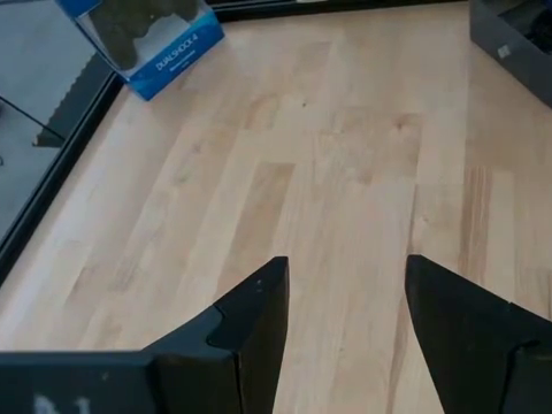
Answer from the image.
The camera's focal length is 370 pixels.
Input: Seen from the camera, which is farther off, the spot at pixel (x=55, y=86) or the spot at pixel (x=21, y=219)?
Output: spot at pixel (x=55, y=86)
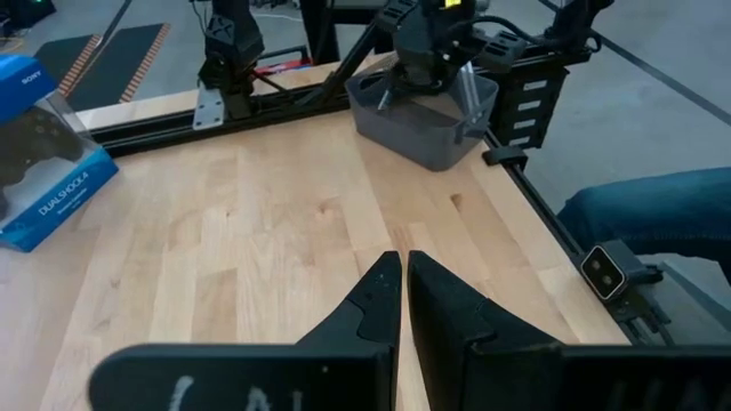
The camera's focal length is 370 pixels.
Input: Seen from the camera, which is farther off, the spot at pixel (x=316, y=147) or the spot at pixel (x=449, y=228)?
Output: spot at pixel (x=316, y=147)
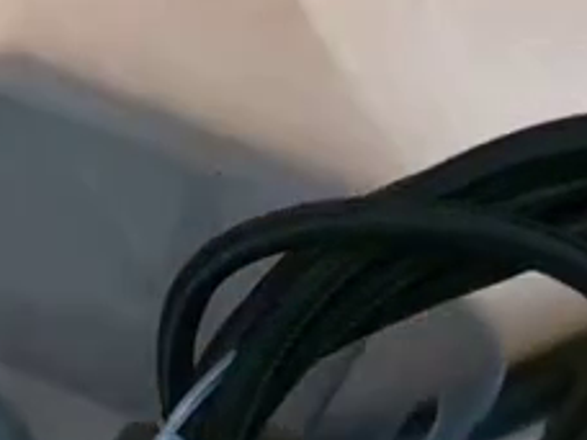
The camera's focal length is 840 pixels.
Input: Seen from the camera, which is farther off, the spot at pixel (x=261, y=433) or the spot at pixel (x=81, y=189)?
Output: spot at pixel (x=81, y=189)
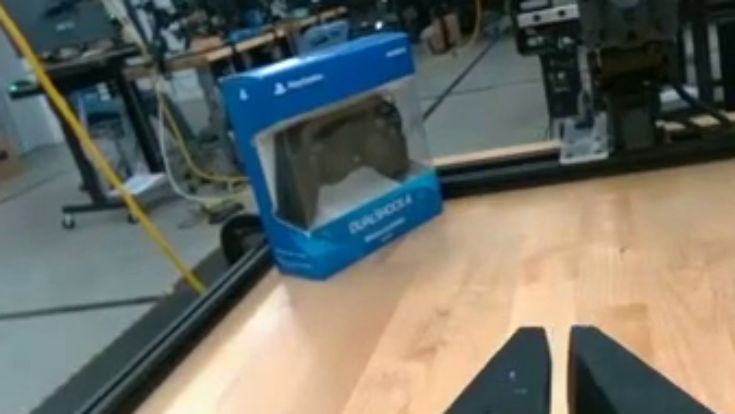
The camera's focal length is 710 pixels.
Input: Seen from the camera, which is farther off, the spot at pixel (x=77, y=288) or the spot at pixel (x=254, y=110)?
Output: spot at pixel (x=77, y=288)
